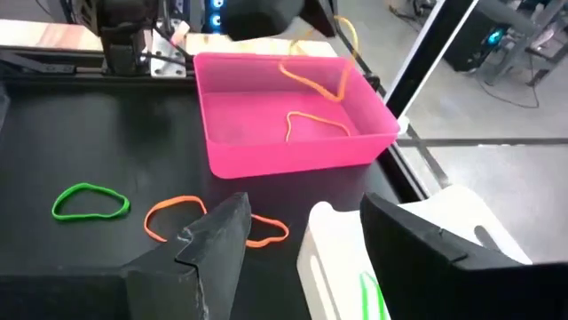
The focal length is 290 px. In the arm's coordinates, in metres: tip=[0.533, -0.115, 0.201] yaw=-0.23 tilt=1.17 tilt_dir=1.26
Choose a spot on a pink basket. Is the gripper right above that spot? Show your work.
Pink basket: at (249, 96)
Going straight down, the gripper lands: below the picture
Error right in the picture ≈ -0.032 m
Error up in the picture ≈ 0.342 m
Picture right, in the arm's axes = (cos(yaw), sin(yaw)) = (cos(-0.23), sin(-0.23)) = (0.974, -0.228)
Picture up, in the arm's axes = (-sin(yaw), cos(yaw)) = (0.228, 0.974)
Move = error right × picture right + error up × picture up = -0.032 × (0.974, -0.228) + 0.342 × (0.228, 0.974) = (0.047, 0.340) m
Target = tip + move = (0.533, -0.115) + (0.047, 0.340) = (0.580, 0.225) m
Length of the move = √(0.047² + 0.340²) = 0.343 m
Lined up (within 0.02 m)? 0.343 ≥ 0.02, so no
